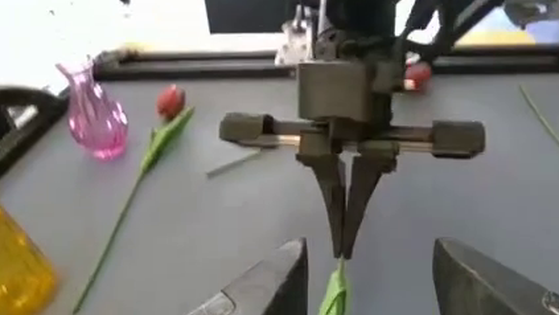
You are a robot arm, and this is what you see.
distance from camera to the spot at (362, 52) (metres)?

Around 0.283m.

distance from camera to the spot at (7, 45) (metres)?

Around 3.425m.

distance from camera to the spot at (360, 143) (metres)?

Around 0.285m.

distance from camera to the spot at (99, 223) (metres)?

Around 0.432m.

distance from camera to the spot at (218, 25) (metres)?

Around 1.875m.

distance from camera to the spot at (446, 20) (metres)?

Around 0.604m.

